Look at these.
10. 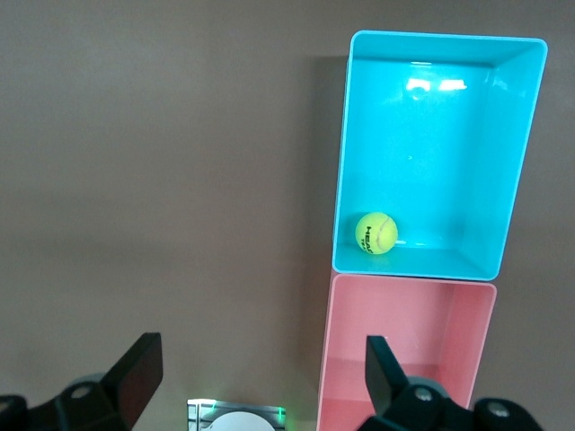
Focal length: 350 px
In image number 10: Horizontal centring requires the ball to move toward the left.
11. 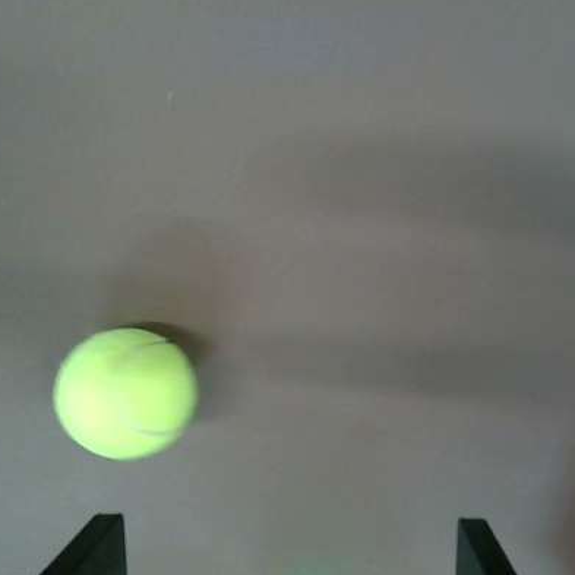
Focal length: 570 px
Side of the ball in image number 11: left.
